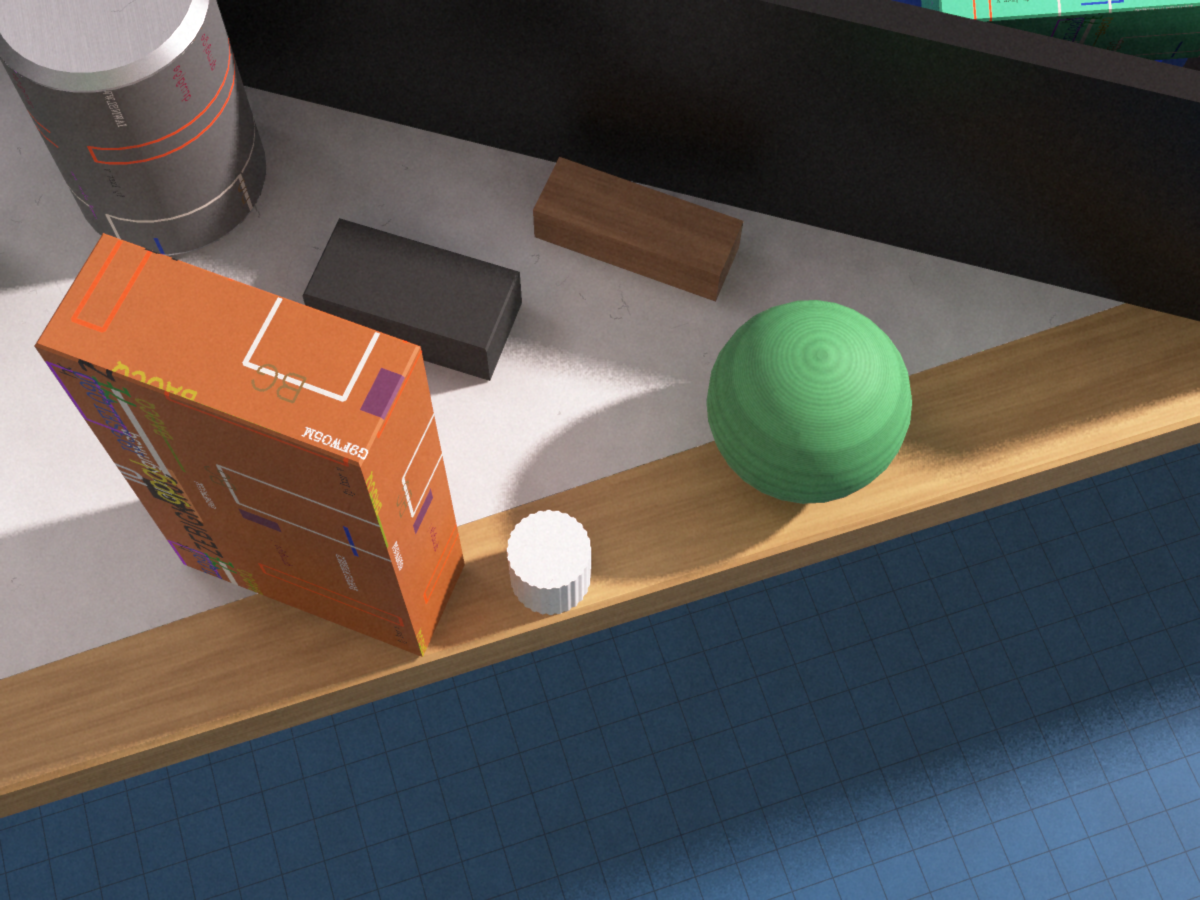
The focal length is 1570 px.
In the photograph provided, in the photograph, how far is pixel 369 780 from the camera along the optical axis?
127.3 centimetres

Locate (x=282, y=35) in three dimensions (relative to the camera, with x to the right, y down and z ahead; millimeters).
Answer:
(-121, -158, 597)

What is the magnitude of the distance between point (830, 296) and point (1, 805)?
348 millimetres

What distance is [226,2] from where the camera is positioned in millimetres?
588

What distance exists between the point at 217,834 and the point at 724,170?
2.806 feet

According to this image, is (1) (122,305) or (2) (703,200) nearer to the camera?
(1) (122,305)

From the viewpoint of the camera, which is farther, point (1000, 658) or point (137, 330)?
point (1000, 658)

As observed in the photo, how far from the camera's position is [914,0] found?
60.6 cm

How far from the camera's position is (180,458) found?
17.31 inches

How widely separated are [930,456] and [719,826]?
0.75 meters

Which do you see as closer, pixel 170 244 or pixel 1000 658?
pixel 170 244

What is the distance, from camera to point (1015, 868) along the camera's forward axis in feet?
4.10

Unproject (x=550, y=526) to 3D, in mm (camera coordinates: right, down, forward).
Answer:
(-17, 26, 530)

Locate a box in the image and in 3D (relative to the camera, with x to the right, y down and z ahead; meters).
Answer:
(418, 295), at (-0.066, -0.056, 0.569)

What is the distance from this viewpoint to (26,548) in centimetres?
55.4

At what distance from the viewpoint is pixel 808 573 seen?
1349 mm

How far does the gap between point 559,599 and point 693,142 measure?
0.18 m

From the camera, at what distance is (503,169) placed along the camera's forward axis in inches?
24.42

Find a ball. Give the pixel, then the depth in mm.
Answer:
(809,401), 506 mm
